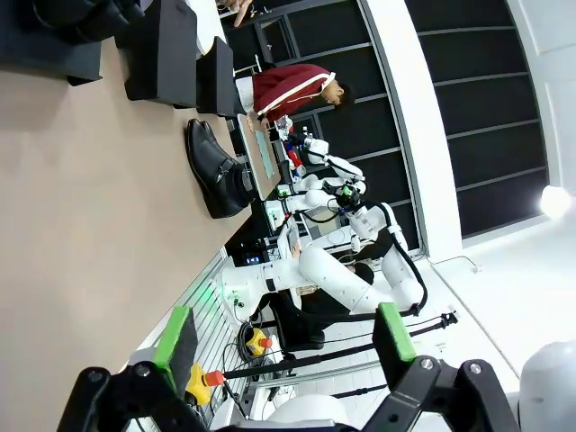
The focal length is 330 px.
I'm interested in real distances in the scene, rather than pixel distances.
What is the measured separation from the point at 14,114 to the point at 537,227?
535.1 centimetres

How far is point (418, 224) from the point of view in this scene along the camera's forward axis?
14.760 ft

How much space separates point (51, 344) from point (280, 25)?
4940 millimetres

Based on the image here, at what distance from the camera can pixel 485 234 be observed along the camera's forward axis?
4.113 metres

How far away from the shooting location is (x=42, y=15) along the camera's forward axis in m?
0.206

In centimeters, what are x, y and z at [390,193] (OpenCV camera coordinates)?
(150.9, -39.8, 460.5)

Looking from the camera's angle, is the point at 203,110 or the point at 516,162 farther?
the point at 516,162

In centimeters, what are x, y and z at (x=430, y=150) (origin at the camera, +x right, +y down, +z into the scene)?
(193.5, -94.9, 404.3)

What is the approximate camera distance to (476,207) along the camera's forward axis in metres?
4.127

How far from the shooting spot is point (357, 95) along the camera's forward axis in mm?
4335

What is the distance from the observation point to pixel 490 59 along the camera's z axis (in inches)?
140.77

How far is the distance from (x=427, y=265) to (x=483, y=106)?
2.398m

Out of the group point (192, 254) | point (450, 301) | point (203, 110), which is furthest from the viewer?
point (450, 301)

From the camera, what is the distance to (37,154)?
29.9cm

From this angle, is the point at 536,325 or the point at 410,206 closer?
the point at 536,325

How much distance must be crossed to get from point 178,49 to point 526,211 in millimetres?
5118

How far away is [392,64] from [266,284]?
12.808 ft

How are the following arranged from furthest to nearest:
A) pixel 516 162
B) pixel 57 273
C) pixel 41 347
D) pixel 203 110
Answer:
pixel 516 162
pixel 203 110
pixel 57 273
pixel 41 347

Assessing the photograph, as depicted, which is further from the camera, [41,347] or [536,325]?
[536,325]

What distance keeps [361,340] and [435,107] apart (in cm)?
312.4

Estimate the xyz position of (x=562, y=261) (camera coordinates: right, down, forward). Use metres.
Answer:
(3.215, 0.469, 2.803)

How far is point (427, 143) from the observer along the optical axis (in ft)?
13.229

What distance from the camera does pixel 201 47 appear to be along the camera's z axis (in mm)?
1102
